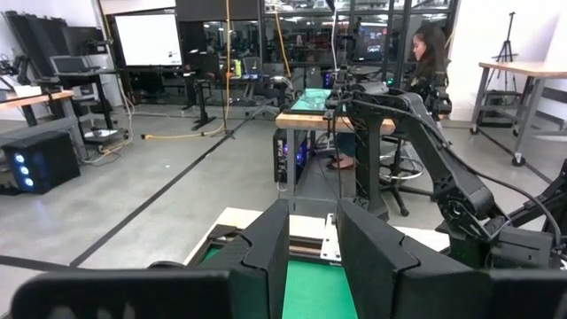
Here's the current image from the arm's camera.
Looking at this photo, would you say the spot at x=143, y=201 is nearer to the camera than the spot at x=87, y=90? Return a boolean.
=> True
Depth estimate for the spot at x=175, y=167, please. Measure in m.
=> 3.09 m
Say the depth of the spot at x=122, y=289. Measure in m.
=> 0.04 m
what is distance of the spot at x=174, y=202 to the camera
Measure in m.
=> 2.46 m
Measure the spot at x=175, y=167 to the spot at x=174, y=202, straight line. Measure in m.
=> 0.73 m
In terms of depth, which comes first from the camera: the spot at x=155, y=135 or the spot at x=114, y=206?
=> The spot at x=114, y=206
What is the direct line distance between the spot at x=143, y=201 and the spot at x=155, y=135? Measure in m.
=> 1.83 m
